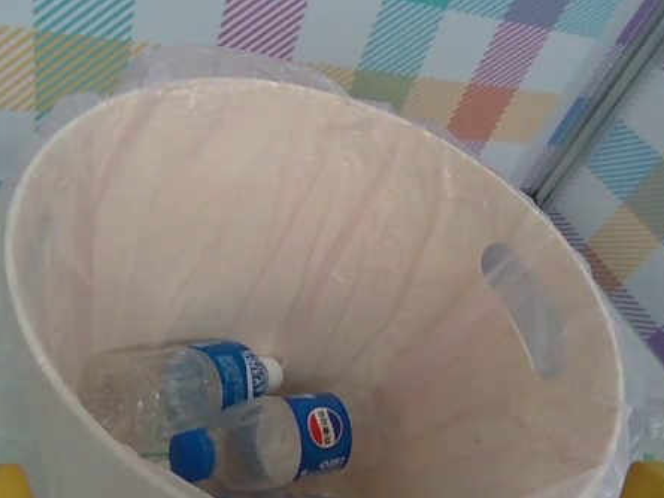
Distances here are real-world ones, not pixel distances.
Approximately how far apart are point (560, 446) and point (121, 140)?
245 millimetres

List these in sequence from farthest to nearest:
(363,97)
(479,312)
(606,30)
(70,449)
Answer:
(606,30) > (363,97) > (479,312) > (70,449)

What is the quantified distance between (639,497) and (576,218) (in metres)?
0.959

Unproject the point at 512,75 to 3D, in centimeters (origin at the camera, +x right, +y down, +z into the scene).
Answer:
(24.7, -23.7, 81.5)

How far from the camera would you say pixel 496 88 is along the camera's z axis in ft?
2.693

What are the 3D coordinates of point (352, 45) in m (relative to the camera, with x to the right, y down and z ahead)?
(0.024, -0.234, 0.684)

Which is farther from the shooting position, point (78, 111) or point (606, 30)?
point (606, 30)

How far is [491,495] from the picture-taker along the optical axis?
0.294 meters

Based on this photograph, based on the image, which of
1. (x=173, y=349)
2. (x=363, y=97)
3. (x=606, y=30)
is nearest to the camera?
(x=173, y=349)

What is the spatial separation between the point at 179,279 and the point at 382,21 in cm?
42.8

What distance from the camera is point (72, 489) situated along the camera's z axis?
172 mm

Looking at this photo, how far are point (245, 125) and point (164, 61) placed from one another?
0.194 feet

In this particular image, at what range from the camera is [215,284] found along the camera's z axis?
415 millimetres

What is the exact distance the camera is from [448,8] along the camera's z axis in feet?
2.285

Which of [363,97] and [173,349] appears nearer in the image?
[173,349]

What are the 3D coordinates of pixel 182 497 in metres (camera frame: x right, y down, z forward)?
(-0.039, 0.065, 0.150)

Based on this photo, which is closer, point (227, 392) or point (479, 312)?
point (479, 312)

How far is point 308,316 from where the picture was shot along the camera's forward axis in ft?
1.453

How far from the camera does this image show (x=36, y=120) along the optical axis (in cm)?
60.2

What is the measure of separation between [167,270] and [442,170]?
18.5 centimetres

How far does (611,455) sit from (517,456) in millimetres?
82

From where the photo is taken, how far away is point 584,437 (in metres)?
0.233

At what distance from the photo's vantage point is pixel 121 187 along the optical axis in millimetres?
303
